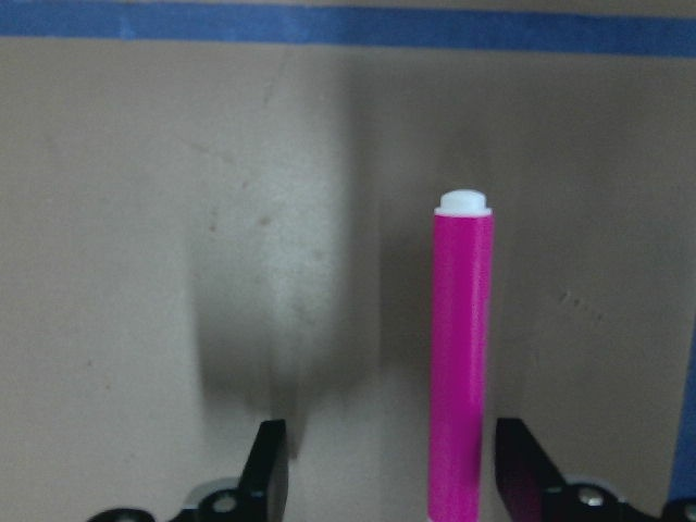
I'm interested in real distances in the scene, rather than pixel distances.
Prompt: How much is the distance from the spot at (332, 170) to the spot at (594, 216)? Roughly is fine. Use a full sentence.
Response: The real-world distance between the spot at (332, 170) and the spot at (594, 216) is approximately 7 cm.

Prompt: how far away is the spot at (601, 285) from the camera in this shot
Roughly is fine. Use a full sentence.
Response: The estimated depth of the spot at (601, 285) from the camera is 14 cm.

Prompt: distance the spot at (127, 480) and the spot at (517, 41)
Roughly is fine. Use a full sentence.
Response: As the crow flies, the spot at (127, 480) to the spot at (517, 41) is 17 cm.

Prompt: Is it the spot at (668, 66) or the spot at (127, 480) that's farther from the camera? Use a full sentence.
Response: Of the spot at (668, 66) and the spot at (127, 480), the one sitting further away is the spot at (127, 480).

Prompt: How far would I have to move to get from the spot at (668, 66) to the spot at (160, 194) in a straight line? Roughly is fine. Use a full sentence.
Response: The estimated distance from the spot at (160, 194) to the spot at (668, 66) is 14 cm.

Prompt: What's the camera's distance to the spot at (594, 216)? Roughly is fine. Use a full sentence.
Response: Seen from the camera, the spot at (594, 216) lies at a depth of 14 cm.

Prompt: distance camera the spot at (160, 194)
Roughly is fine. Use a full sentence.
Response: From where the picture was taken, the spot at (160, 194) is about 14 cm away.

